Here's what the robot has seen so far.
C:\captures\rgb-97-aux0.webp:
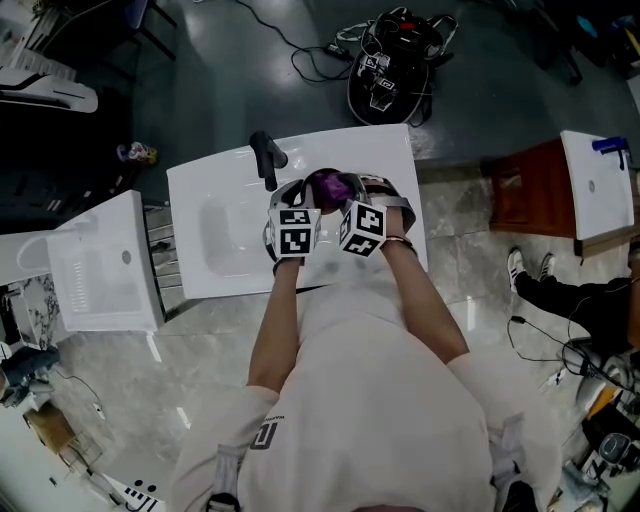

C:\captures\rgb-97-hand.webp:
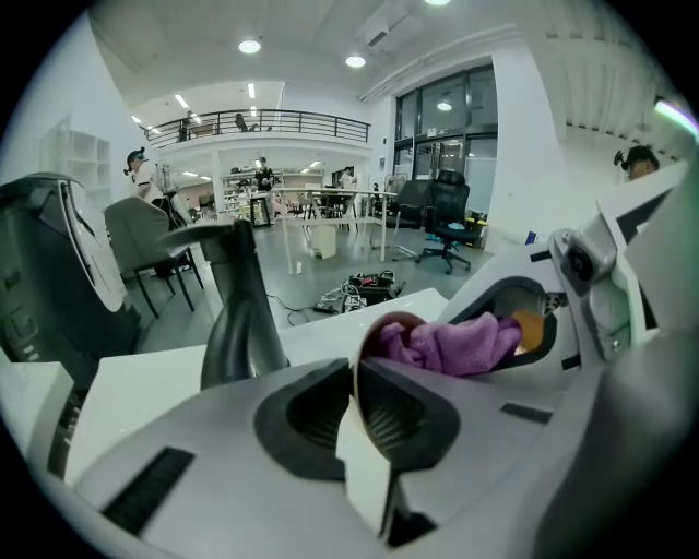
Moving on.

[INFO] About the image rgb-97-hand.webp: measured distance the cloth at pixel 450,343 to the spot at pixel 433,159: 540 centimetres
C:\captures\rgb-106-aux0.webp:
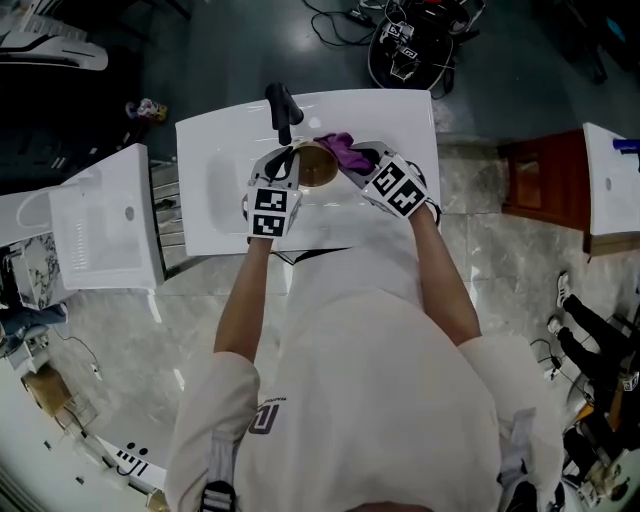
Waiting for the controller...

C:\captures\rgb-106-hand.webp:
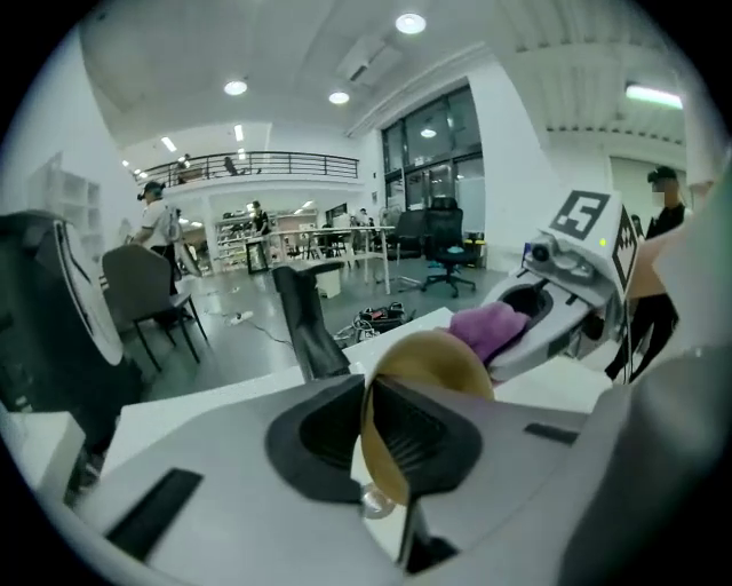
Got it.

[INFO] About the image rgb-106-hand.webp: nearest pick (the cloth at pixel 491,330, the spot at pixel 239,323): The cloth at pixel 491,330
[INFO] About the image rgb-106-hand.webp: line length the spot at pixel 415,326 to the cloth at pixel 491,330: 25 centimetres
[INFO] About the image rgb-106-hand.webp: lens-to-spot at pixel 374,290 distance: 207 centimetres
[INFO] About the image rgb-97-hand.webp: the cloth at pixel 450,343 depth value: 9 centimetres
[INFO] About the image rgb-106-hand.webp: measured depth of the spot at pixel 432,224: 200 centimetres
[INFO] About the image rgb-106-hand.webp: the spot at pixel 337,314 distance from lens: 147 centimetres
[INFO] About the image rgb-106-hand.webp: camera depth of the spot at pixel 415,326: 36 centimetres
